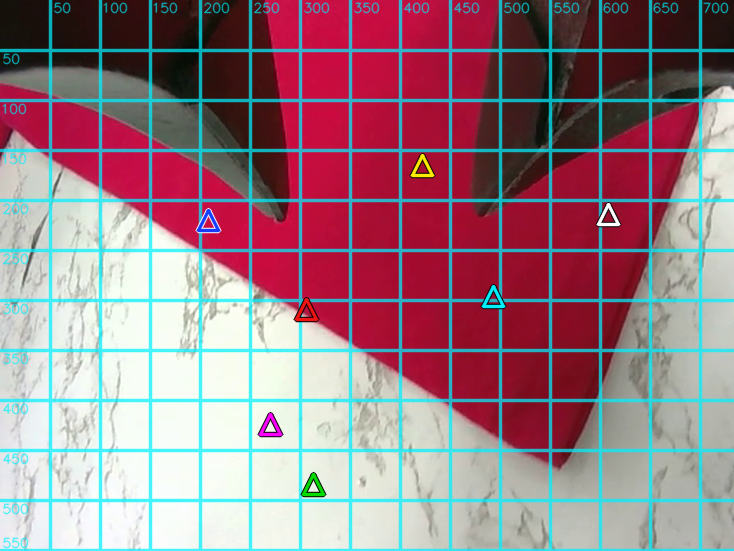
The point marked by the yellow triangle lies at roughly 8.3 inches from the camera.
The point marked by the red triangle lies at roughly 9.1 inches from the camera.
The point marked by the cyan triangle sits 7.5 inches from the camera.
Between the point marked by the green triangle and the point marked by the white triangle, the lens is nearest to the point marked by the white triangle.
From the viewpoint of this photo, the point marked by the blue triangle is 10.5 inches away.
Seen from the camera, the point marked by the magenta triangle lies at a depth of 9.3 inches.
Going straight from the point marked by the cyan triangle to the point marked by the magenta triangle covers 4.3 inches.
